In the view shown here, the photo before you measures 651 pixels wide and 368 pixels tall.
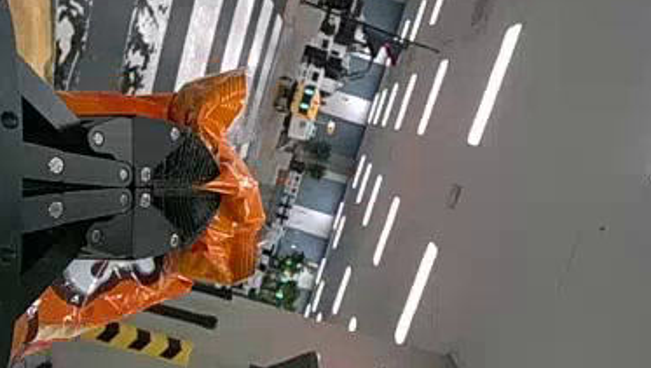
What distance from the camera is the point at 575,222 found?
2.11 meters

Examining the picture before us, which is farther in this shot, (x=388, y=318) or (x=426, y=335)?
(x=388, y=318)

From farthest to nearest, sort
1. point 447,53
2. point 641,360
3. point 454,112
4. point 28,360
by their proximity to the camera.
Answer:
point 447,53 → point 454,112 → point 28,360 → point 641,360

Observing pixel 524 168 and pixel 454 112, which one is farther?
pixel 454 112

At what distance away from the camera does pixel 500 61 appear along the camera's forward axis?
386.2 cm

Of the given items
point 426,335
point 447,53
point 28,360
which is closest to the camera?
point 28,360

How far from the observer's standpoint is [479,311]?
284.3 centimetres

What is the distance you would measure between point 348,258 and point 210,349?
701.3 centimetres

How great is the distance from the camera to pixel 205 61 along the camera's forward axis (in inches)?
129.79

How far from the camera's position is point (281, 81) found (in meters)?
6.79

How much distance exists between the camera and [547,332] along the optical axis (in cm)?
207.4

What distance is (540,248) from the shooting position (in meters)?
2.35

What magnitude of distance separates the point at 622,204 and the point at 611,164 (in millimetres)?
264

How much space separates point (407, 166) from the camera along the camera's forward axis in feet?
21.35

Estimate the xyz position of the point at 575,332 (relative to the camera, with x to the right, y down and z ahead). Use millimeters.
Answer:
(1281, 763, 1874)

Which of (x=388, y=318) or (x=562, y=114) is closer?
(x=562, y=114)

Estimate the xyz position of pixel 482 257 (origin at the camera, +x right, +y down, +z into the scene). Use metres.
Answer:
(1.284, 0.600, 3.034)

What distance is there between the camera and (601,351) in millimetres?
1690

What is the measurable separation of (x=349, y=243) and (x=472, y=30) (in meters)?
5.98

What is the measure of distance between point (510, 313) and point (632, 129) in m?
1.32

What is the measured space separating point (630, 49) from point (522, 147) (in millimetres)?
991

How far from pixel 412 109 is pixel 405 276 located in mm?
3841

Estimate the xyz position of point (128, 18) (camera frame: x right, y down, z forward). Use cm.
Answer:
(-104.6, -88.3, 204.1)
